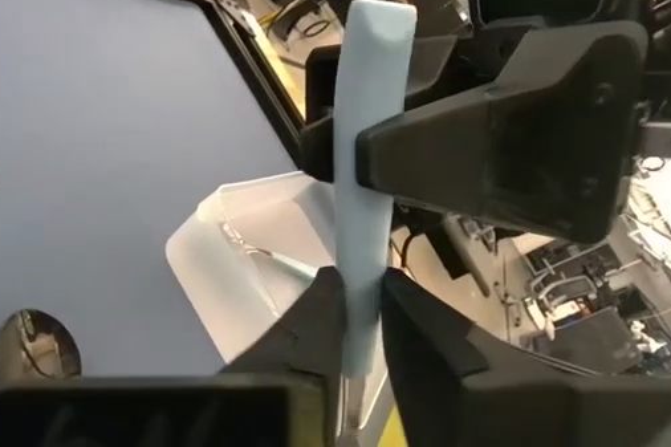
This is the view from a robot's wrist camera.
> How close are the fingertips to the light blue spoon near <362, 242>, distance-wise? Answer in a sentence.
Distance from the claw tips to the light blue spoon near <362, 242> is estimated at 1.7 centimeters.
